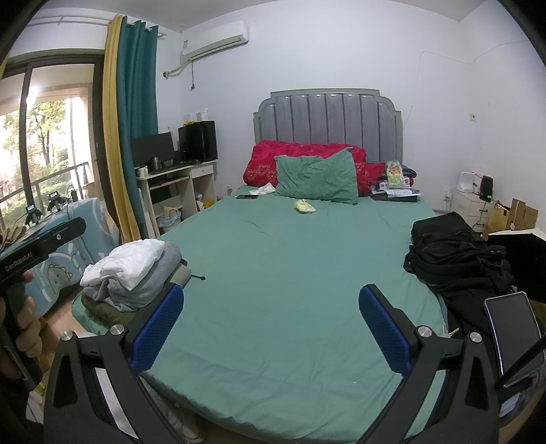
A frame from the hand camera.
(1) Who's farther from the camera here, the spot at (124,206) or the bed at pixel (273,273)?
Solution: spot at (124,206)
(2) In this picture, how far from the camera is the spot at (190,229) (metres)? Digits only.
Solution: 1.038
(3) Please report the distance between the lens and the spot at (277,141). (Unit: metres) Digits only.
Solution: 1.834
